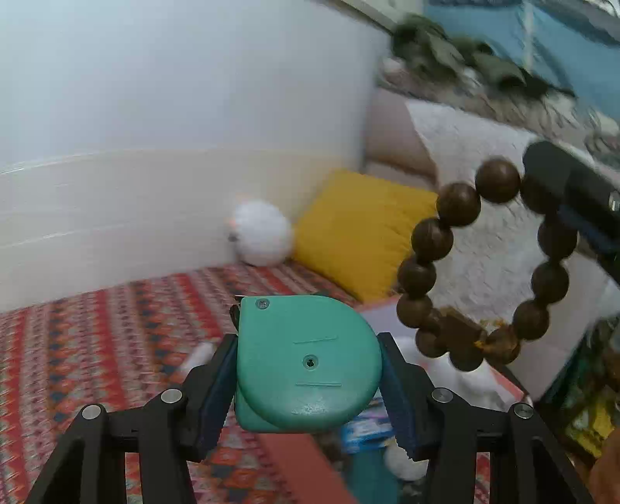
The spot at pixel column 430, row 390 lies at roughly 0.06 meters from the camera.
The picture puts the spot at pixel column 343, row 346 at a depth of 0.09 meters.
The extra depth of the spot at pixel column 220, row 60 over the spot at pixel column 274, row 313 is 0.35 meters.
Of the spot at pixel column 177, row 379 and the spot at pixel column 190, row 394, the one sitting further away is the spot at pixel column 177, row 379.
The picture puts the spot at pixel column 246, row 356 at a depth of 0.09 meters.
